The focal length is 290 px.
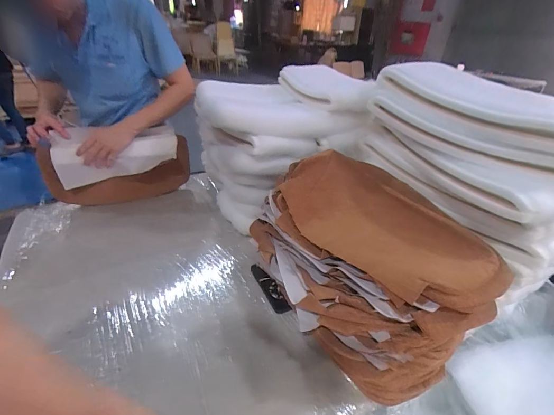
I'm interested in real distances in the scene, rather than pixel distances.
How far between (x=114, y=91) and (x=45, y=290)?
613mm

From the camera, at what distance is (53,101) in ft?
3.263

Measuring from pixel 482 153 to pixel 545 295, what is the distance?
2.202 feet

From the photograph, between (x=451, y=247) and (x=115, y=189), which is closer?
(x=451, y=247)

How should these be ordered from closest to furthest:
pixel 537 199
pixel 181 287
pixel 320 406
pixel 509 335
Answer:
pixel 537 199 < pixel 320 406 < pixel 181 287 < pixel 509 335

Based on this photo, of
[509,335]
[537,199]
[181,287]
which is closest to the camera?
[537,199]

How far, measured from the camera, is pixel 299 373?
0.572 m

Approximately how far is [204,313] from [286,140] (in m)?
0.479

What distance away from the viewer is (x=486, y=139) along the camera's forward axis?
1.842ft

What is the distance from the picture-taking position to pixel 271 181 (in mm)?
818

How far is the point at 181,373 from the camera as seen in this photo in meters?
0.569

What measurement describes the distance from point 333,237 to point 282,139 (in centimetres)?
32.7

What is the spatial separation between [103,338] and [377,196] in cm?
67.2

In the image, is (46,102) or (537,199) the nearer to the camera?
(537,199)

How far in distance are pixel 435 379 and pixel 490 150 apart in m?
0.457

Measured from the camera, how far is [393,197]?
2.237ft

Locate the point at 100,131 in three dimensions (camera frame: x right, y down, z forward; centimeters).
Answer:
(-57.9, -25.0, 96.6)

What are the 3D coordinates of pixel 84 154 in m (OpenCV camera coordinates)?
(-0.597, -0.163, 0.916)

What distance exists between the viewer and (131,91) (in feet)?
3.096

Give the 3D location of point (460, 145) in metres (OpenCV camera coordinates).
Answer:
(0.379, -0.128, 0.608)

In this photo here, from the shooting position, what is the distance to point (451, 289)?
42.9 cm

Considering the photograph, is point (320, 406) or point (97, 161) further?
point (97, 161)

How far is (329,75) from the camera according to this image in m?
1.070
